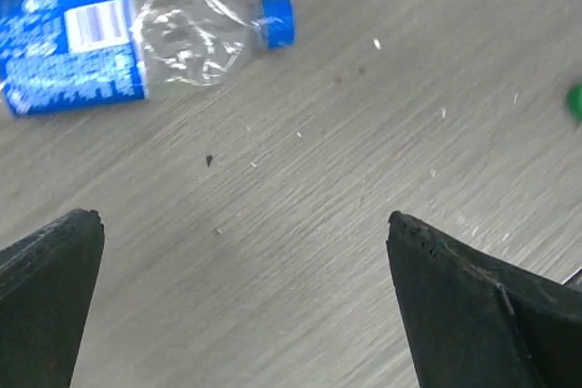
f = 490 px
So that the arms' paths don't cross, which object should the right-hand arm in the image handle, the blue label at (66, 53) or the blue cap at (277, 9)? the blue cap
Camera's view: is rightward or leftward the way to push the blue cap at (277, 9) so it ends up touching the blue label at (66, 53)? leftward
